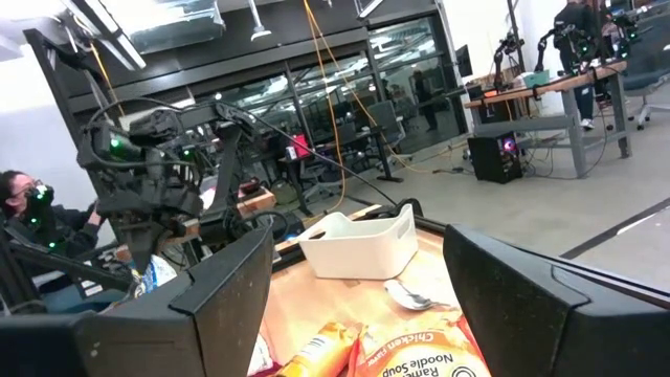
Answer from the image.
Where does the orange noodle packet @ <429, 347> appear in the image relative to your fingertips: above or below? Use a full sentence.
The orange noodle packet @ <429, 347> appears below the fingertips in the image.

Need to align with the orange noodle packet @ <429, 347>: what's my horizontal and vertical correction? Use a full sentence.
Pointing the fingers straight at the orange noodle packet @ <429, 347> calls for a shift of 3.2in right and 7.9in down.

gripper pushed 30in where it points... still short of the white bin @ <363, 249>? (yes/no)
No.

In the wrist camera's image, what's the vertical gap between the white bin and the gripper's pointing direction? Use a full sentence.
The gripper-frame vertical offset from the gripper line to the white bin comes out to 9.2in down.

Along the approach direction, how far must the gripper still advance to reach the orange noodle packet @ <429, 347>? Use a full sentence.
Along the tool axis, the orange noodle packet @ <429, 347> sits beyond the tool tip by 5.9in.

